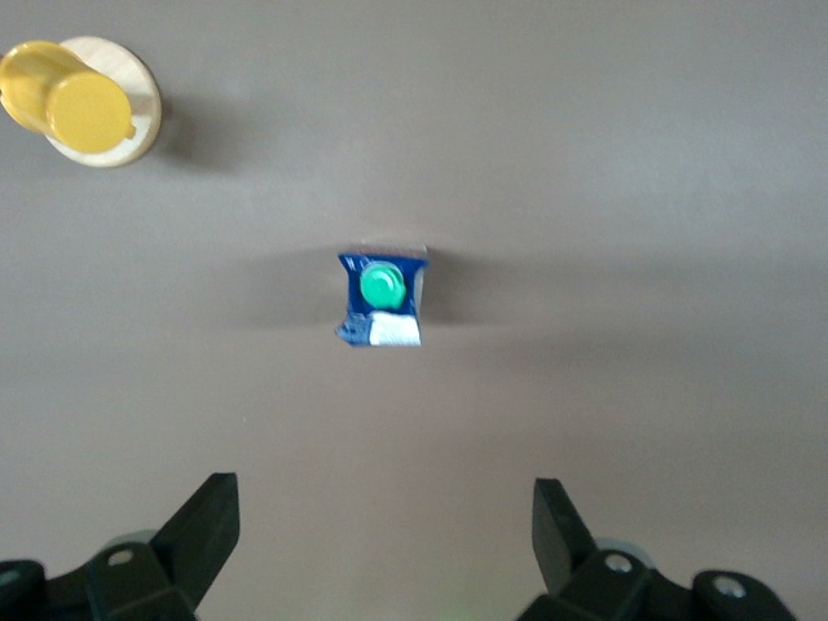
Looking at this frame, how far are the fingertips from the milk at (382, 298) (metres)? Round it. Answer in a sentence.
The Euclidean distance from the gripper fingertips to the milk at (382, 298) is 0.23 m.

